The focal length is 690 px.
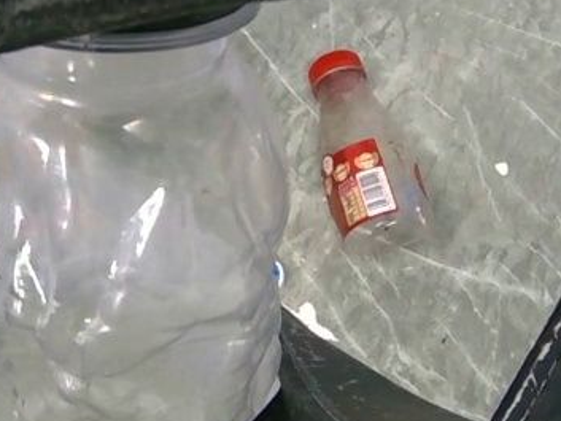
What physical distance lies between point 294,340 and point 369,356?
0.377m

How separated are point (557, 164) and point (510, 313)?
117 millimetres

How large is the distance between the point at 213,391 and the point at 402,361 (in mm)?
401

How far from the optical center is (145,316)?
7.7cm

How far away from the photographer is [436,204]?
0.516 metres

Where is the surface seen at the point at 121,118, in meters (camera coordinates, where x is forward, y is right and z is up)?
(0.076, -0.018, 0.010)

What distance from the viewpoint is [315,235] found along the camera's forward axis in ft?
1.650

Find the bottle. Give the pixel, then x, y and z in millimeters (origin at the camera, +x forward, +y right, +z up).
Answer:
(81, 253), at (74, -22, -5)

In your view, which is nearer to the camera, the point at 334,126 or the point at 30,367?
the point at 30,367

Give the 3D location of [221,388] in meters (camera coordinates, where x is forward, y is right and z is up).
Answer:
(0.087, -0.008, -0.022)

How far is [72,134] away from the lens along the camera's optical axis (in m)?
0.075

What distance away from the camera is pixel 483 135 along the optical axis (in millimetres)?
537

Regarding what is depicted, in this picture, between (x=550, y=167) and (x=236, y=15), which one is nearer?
(x=236, y=15)

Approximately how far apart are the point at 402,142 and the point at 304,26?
5.79 inches

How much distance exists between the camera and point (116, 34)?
0.239 ft

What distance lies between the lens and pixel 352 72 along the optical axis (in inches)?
20.28

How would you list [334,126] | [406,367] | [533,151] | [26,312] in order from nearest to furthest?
[26,312] < [406,367] < [334,126] < [533,151]

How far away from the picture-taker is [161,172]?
0.078 meters
